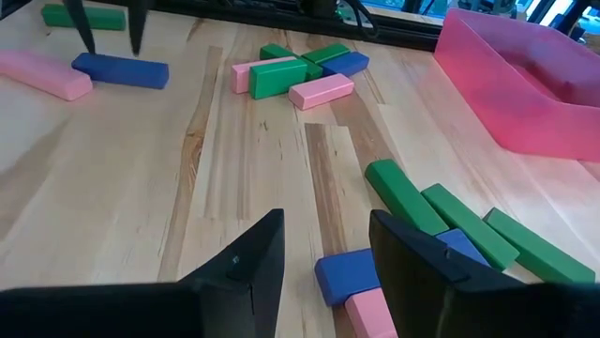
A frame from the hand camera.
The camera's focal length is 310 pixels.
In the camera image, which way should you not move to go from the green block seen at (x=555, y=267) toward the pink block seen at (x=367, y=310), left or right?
Right.

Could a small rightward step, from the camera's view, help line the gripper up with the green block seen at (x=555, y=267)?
Yes.

